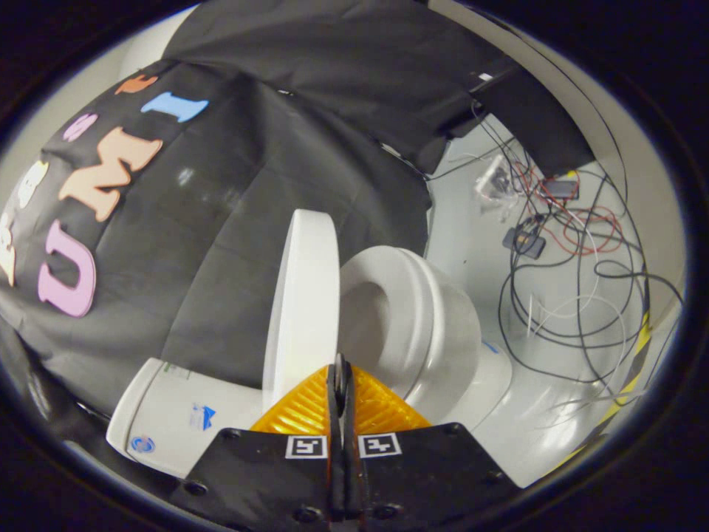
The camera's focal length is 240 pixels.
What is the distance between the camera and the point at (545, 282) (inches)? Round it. 13 inches
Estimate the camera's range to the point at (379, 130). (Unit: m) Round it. 0.83 meters
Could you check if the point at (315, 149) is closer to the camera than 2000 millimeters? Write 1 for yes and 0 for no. 1
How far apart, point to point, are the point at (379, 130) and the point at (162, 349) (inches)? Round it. 46 inches
